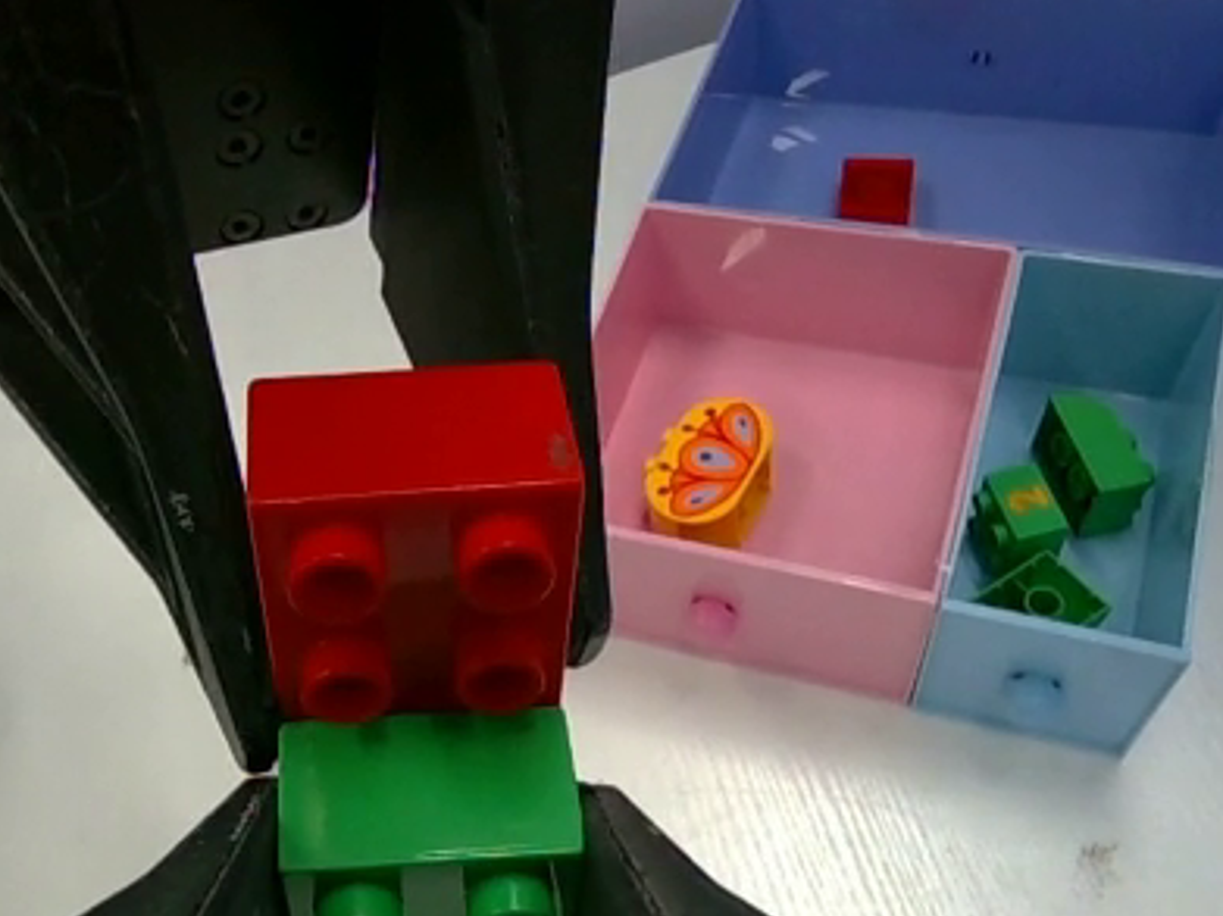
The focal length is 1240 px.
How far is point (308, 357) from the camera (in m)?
0.608
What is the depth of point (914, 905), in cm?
42.1
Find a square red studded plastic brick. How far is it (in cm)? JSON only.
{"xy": [411, 492], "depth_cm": 11.2}
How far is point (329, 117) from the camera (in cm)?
16.3
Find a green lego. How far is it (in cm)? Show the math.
Location: (430, 826)
Edge pixels: (283, 873), (577, 860)
Size in pixels = √((577 - 283)² + (873 - 860)²) = 294 px
Physical size ≈ 3.0 cm
Distance = focal length × physical size / size in pixels = 1240 × 3.0 / 294 = 12.7 cm
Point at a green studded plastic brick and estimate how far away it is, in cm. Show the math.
Location: (1014, 514)
Edge pixels: (991, 477), (1031, 555)
Size in pixels = √((1031 - 991)² + (555 - 477)²) = 88 px
Physical size ≈ 3.3 cm
Distance = focal length × physical size / size in pixels = 1240 × 3.3 / 88 = 46.5 cm
